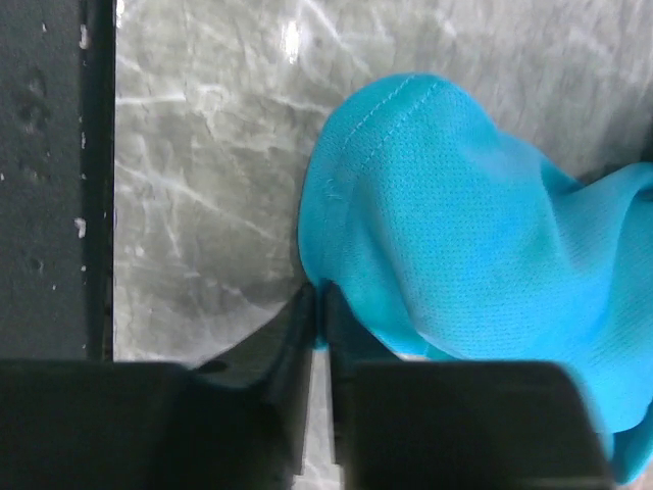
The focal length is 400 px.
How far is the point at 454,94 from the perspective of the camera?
12.0 cm

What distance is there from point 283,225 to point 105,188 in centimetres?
5.6

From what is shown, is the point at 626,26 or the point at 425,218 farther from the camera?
the point at 626,26

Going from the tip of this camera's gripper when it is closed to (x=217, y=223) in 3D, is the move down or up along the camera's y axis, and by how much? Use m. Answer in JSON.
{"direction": "up", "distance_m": 0.025}

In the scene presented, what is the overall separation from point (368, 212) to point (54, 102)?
0.091 metres

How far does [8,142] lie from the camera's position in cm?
10.6

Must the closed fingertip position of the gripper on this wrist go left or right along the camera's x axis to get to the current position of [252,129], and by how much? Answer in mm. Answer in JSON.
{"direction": "left", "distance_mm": 21}

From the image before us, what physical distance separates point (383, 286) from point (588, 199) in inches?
3.32

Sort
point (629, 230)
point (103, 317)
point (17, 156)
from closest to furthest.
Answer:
point (17, 156)
point (103, 317)
point (629, 230)

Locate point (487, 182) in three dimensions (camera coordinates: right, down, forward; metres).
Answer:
(0.045, -0.018, 0.118)

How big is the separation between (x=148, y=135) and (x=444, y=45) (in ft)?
0.331

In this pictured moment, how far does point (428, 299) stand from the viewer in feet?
0.382

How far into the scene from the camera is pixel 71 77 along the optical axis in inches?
4.17

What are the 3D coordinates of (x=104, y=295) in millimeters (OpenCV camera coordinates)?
(-75, 17, 130)

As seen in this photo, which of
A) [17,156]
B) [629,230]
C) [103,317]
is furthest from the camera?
[629,230]

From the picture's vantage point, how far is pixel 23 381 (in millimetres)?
33

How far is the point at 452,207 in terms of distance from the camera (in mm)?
116

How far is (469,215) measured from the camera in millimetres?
117

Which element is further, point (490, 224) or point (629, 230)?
point (629, 230)

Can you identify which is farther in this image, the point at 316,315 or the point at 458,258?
the point at 316,315

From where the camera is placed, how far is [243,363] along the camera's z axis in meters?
0.076

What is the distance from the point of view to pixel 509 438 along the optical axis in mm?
30

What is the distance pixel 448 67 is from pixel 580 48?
0.192ft

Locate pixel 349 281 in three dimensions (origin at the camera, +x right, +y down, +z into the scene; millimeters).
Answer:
(5, 13, 134)

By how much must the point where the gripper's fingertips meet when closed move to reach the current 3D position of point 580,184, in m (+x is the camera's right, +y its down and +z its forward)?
(0.108, -0.043, 0.017)

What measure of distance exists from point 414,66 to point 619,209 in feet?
0.295

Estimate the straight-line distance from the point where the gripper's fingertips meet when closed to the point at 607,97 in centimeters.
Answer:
14.5
